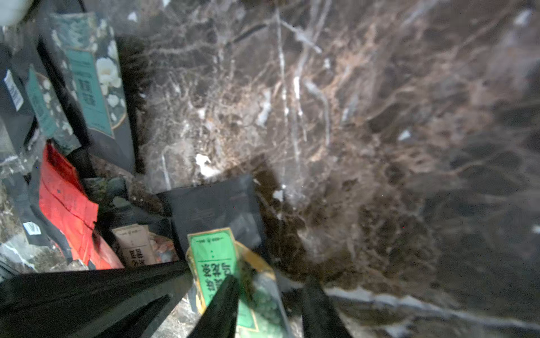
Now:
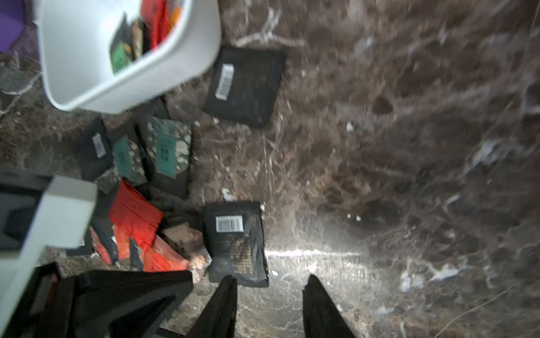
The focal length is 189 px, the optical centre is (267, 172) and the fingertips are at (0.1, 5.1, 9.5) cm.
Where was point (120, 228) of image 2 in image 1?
[52, 222]
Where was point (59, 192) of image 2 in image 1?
out of view
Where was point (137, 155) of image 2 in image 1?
[54, 100]
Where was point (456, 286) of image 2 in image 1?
out of view
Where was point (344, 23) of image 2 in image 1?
out of view
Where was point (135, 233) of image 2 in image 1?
[68, 232]
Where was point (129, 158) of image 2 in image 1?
[47, 106]
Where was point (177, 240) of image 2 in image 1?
[134, 248]
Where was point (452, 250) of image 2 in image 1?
out of view
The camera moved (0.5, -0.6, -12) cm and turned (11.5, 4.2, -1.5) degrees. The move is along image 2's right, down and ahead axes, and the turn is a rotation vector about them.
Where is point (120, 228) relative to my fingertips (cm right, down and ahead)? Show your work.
In image 1: (52, 222)
Lens distortion: small
Corrected for the turn = (52, 222) rotated by (-11.5, -4.2, 1.5) degrees = (-5, 266)
Parallax in x = -5 − 120 = -125 px
Pixels from centre = -5 − 267 = -272 px
Depth = (focal length × move right − pixels from centre × move ahead) ÷ parallax = (189 × 0.5 − (-272) × (-12)) ÷ (-125) = (94.5 − 3264) ÷ (-125) = -3169.5 ÷ (-125) = 25.4 cm
Right of the camera ≈ -19.7 cm
Down from the camera ≈ 7.0 cm
Offset = (right, down, depth) − fingertips = (-19.7, 7.0, 25.4) − (0.1, 5.1, 9.5) = (-19.8, 1.9, 15.9) cm
Would closing now pinch that exact spot? no
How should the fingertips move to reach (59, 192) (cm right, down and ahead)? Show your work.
In image 1: out of view, so can't triangulate
Estimated depth ≈ 9.5 cm
Right of the camera = (x − centre x) × depth ÷ focal length = (59 − 267) × 9.5 ÷ 189 = -10.5 cm
Down from the camera = (y − centre y) × depth ÷ focal length = (192 − 172) × 9.5 ÷ 189 = 1.0 cm
Offset = (right, down, depth) − fingertips = (-10.5, 1.0, 9.5) − (0.1, 5.1, 9.5) = (-10.6, -4.1, 0.0) cm
Would closing now pinch that exact spot? no
